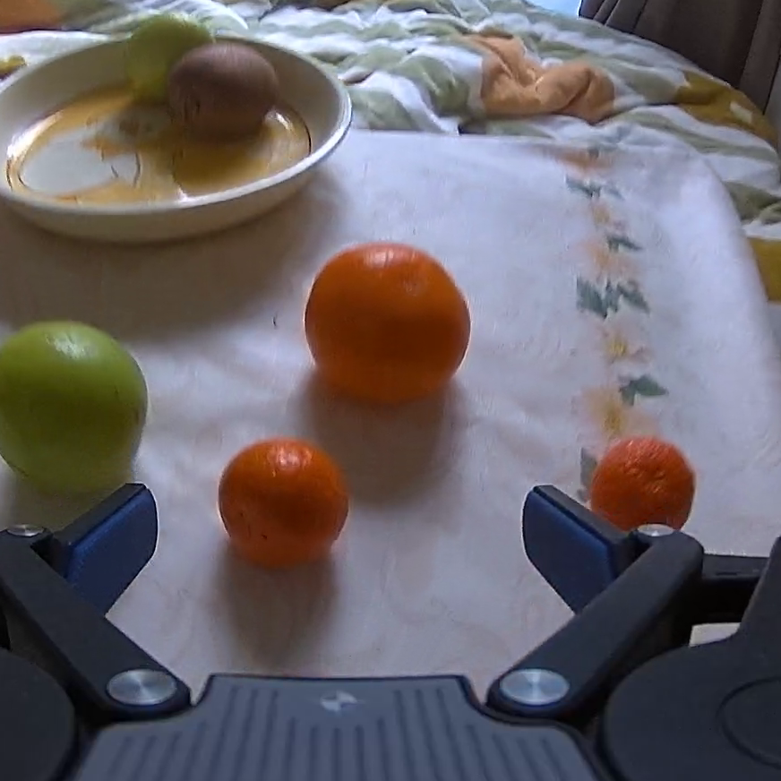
Question: With y growing downward, would a filter keeping objects whose y is smaller than the y of the mandarin near column 641, row 482 keep the orange-coloured fruit near column 388, row 321?
Answer: yes

Question: Putting the orange-coloured fruit near column 388, row 321 and the mandarin near column 641, row 482 in a lunchbox without changing their sideways order in the image, on which side does the mandarin near column 641, row 482 end up: left or right?
Answer: right

Question: Suppose this photo were printed on window glass so it reads correctly from indoors. Seen from indoors, is the orange-coloured fruit near column 388, row 321 to the right or left of the mandarin near column 641, row 482?
Answer: left

